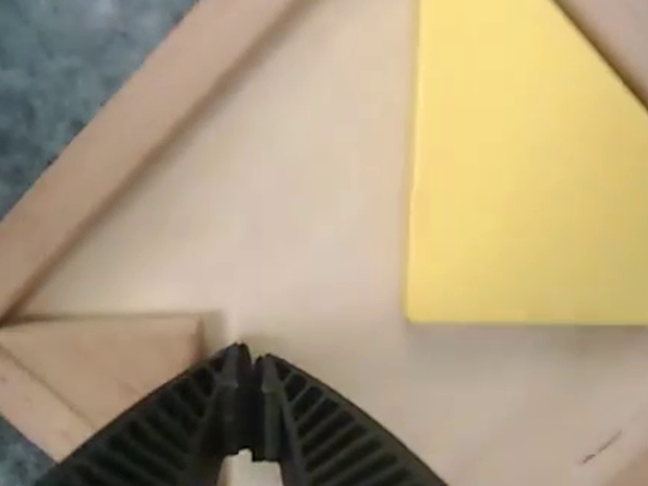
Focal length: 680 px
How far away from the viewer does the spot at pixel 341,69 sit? 116mm
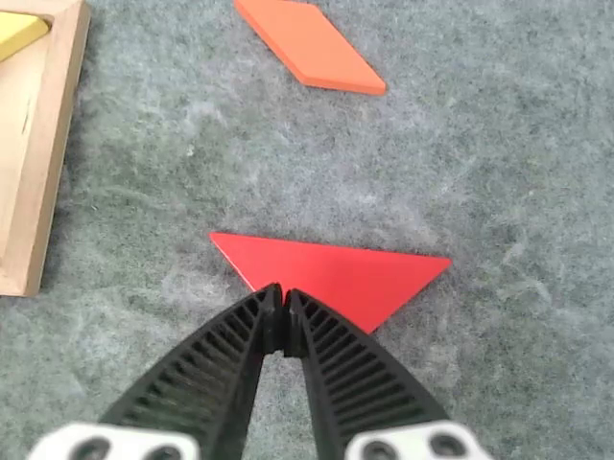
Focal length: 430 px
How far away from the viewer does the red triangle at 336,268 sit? 167mm
